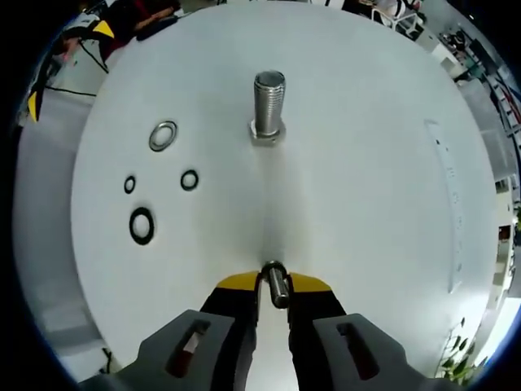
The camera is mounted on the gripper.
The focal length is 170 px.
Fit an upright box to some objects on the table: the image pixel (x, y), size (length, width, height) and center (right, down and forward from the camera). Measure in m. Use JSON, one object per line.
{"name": "large silver bolt", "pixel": [267, 127], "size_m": [0.026, 0.024, 0.066], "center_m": [0.005, -0.056, 0.116]}

